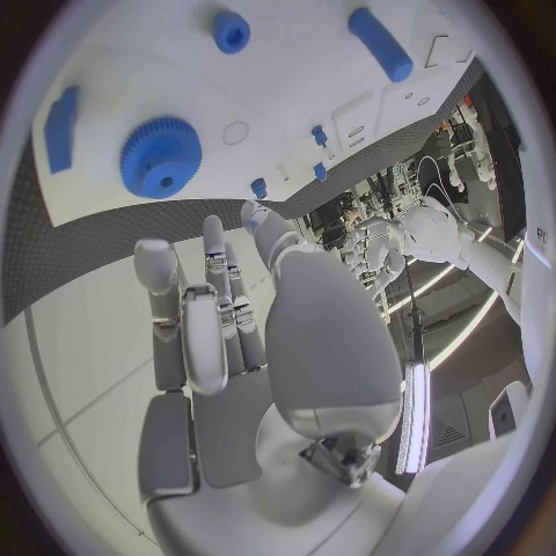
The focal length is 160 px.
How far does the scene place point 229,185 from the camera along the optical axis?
0.644 ft

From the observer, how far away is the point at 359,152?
0.874ft

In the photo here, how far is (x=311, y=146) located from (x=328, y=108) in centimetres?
6.6

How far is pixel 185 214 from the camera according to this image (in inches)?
8.31

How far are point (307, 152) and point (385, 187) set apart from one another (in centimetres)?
72.7

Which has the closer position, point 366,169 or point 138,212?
point 138,212

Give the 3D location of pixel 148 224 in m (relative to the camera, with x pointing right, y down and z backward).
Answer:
(-0.166, -0.058, -0.167)

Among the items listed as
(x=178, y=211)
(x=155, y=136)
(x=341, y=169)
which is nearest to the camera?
(x=155, y=136)

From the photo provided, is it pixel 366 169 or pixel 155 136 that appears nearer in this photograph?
pixel 155 136

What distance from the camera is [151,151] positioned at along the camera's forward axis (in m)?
0.067

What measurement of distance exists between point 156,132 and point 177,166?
0.98 inches

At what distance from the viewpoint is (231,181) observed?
0.185 m

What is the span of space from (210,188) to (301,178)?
0.192m

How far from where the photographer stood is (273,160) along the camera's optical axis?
0.182 m

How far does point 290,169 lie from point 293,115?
0.379 feet

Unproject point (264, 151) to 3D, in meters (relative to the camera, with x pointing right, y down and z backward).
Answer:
(-0.009, -0.115, -0.155)

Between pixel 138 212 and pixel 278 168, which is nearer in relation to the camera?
pixel 138 212

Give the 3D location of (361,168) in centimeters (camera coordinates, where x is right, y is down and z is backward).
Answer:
(27.0, -26.7, -38.7)

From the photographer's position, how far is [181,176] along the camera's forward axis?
0.316 ft

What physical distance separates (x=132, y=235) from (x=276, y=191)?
10.17 inches

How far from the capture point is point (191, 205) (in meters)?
0.195

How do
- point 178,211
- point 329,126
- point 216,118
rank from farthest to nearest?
point 178,211 → point 329,126 → point 216,118

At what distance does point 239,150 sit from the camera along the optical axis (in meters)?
0.135
